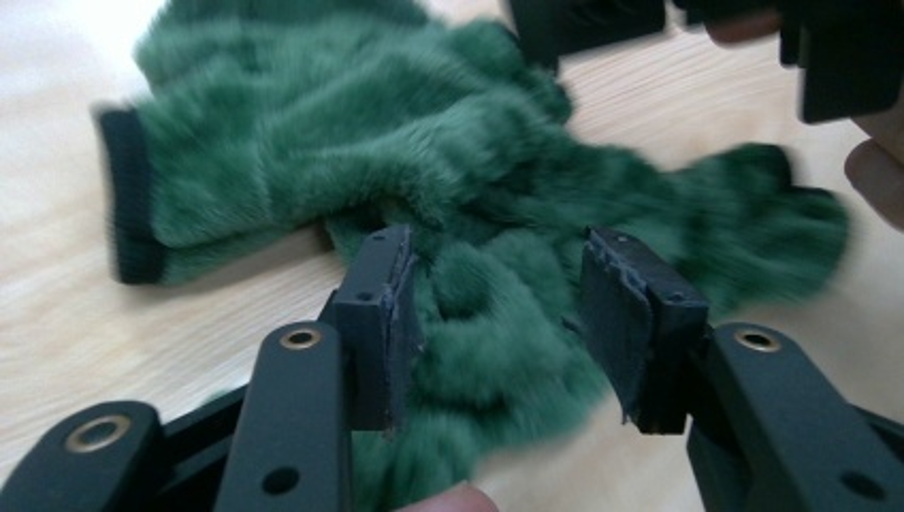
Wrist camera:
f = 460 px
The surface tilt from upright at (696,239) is 68 degrees.
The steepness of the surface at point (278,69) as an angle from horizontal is 6 degrees.
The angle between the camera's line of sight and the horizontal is 55 degrees.
